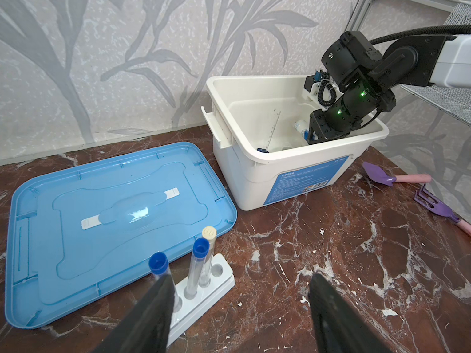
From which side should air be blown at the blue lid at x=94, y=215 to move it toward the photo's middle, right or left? Left.
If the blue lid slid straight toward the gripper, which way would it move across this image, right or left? Right.
